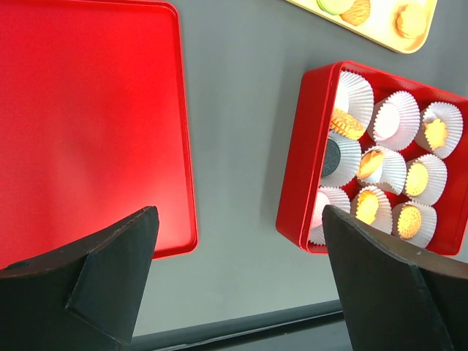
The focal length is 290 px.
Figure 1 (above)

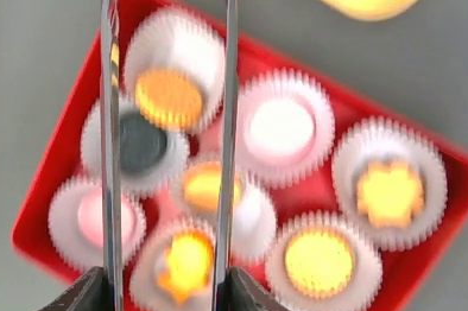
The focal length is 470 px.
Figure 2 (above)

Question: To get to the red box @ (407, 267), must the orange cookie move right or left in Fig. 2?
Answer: right

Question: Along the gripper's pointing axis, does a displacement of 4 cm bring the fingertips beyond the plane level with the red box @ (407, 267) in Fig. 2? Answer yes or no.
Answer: no

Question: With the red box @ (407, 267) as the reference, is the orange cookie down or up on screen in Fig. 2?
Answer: up

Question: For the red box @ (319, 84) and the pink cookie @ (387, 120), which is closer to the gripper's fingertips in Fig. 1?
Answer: the red box

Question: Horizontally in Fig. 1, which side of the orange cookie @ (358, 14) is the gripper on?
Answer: left

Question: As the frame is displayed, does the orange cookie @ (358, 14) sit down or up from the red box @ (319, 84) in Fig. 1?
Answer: up

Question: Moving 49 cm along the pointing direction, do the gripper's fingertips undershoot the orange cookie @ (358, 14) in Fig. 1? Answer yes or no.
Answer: no

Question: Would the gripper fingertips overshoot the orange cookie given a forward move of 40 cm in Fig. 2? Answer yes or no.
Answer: yes

